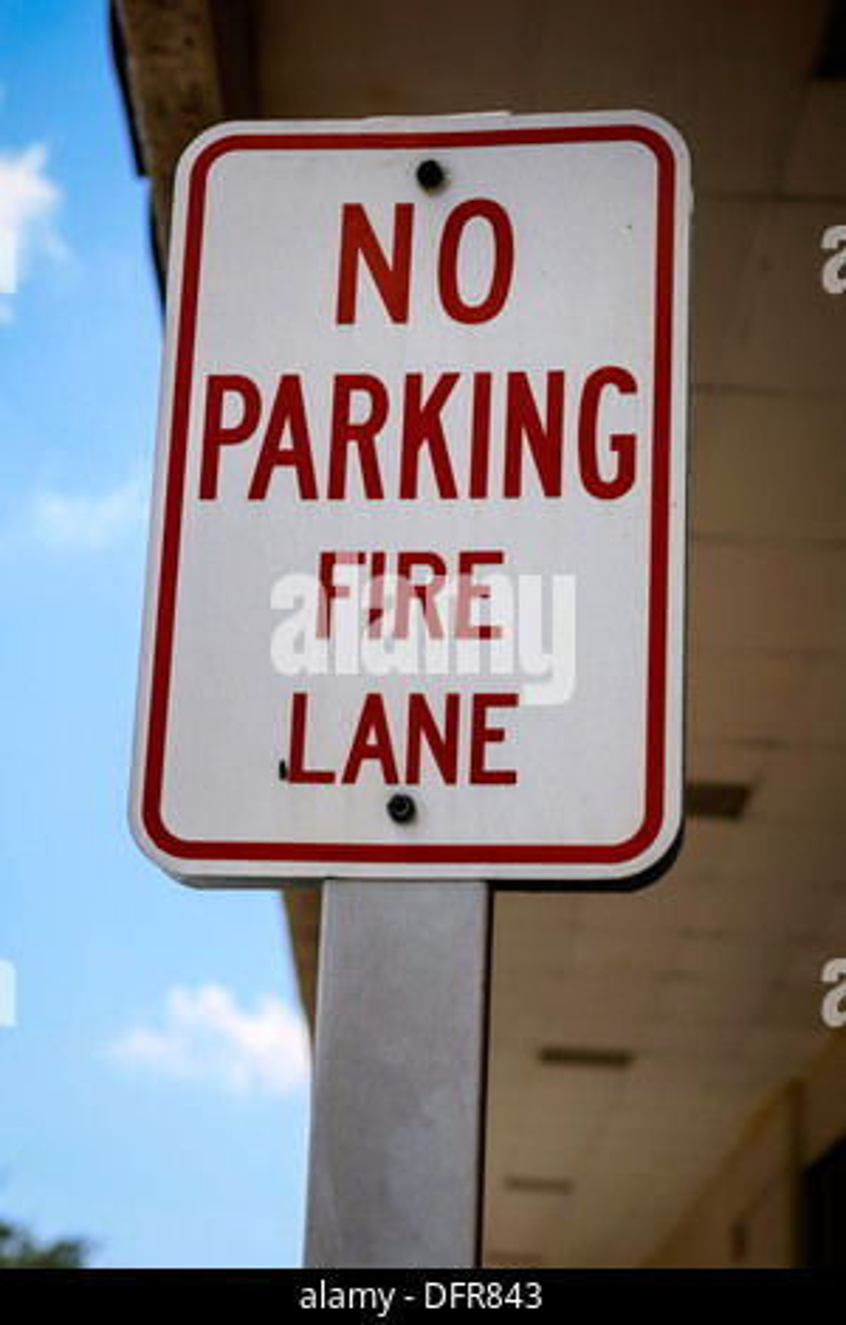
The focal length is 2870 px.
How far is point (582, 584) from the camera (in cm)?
181.1
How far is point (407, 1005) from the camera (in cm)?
168.9
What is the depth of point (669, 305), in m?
1.89
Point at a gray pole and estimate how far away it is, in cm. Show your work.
Pixel: (399, 1075)
Endpoints: (390, 1267), (410, 880)
Size in the image = sqrt((410 - 390)**2 + (1267 - 880)**2) = 388 px
Real size ~ 22.5 cm
Depth = focal length * real size / size in the image = 2870 * 22.5 / 388 = 166.4 cm
